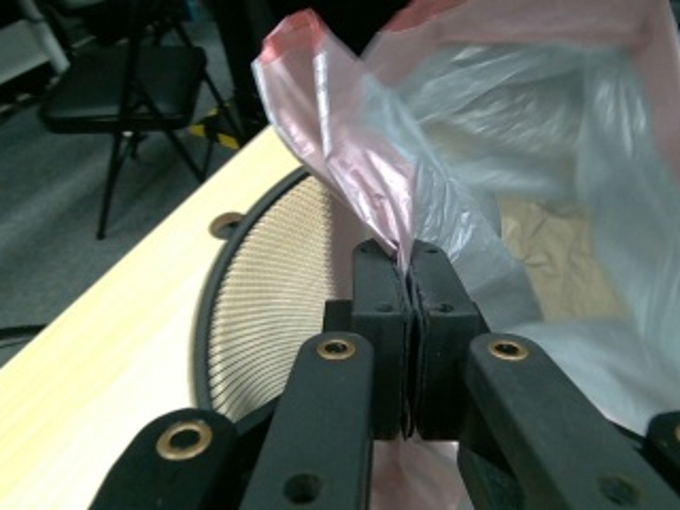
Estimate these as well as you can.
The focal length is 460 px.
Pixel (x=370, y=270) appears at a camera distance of 9 centimeters.
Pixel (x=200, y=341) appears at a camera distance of 18 centimeters.
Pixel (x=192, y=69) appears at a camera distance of 131 centimeters.
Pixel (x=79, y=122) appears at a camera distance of 122 centimeters.
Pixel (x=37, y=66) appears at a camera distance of 200 centimeters.
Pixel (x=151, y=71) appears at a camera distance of 128 centimeters.
